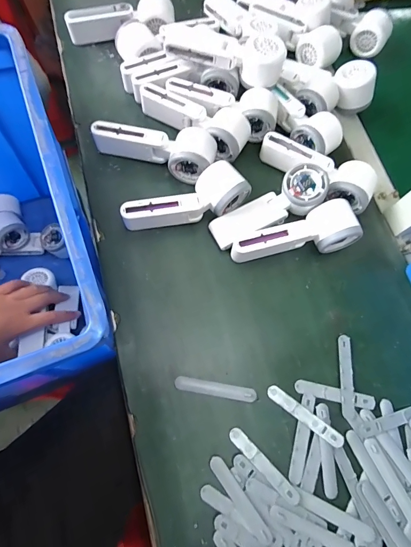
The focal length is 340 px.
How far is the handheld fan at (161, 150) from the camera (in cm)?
47.3
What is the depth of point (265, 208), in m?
0.423
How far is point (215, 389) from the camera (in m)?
0.390
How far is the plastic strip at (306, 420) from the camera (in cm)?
39.0
